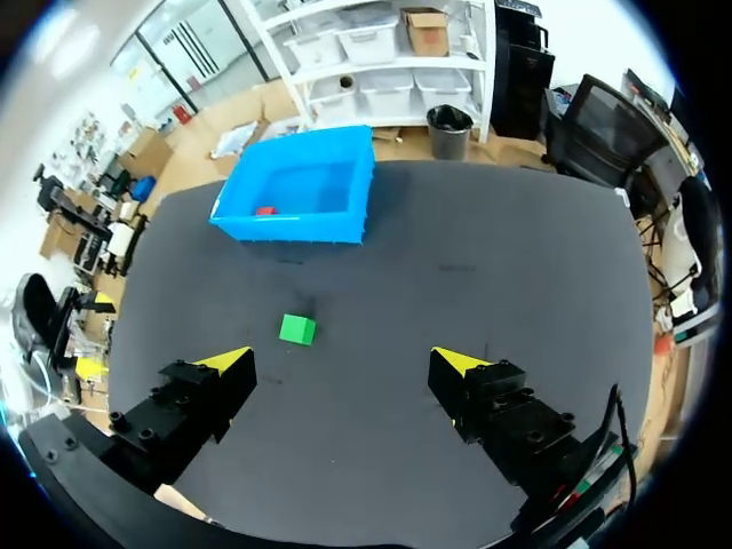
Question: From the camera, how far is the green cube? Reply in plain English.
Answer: It's about 258 mm away.

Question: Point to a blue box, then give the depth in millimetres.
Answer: <292, 229>, 300 mm

